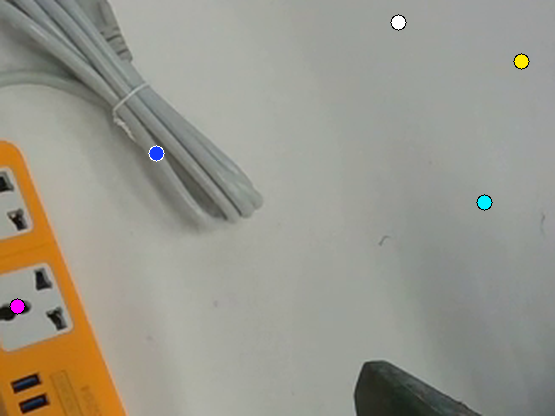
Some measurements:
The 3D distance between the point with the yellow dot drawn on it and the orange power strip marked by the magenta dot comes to 0.436 m.
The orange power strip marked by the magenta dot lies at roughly 0.304 m from the camera.
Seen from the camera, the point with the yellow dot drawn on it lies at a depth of 0.594 m.
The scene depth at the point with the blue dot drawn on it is 0.373 m.
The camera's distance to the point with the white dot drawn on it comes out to 0.546 m.
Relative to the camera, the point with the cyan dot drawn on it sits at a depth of 0.513 m.
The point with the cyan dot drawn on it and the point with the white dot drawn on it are 0.140 m apart.
